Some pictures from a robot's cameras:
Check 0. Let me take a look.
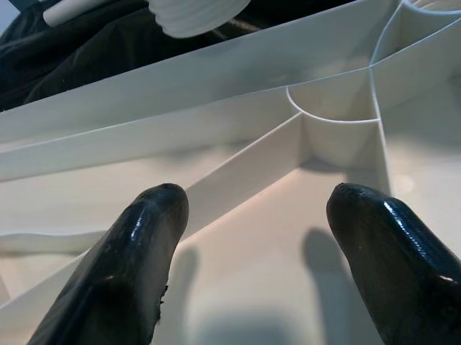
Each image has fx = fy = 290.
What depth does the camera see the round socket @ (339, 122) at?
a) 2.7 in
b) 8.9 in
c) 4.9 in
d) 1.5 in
c)
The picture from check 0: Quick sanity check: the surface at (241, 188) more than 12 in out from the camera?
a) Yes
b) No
b)
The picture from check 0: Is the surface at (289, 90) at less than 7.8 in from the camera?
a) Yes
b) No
a)
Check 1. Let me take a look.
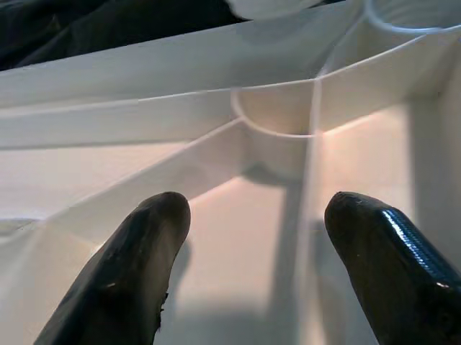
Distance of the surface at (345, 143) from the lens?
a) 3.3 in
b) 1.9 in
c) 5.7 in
c)
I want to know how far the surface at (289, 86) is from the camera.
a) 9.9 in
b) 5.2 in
b)
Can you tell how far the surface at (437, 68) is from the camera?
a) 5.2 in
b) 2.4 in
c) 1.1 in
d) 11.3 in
a)
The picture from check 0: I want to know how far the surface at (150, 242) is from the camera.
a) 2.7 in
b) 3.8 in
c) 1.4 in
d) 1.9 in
a)
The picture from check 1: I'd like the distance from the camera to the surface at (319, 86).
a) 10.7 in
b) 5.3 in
b)
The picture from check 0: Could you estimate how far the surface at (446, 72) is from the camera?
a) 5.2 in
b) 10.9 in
a)
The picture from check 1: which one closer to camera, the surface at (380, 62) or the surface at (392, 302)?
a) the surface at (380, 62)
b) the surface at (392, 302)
b)
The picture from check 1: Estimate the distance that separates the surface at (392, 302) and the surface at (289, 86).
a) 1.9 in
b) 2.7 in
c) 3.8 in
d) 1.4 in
c)
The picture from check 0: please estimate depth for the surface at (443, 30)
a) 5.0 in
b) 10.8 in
a)
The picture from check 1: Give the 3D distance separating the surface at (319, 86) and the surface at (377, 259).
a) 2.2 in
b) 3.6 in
b)
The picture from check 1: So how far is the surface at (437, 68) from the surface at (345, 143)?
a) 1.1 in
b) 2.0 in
b)
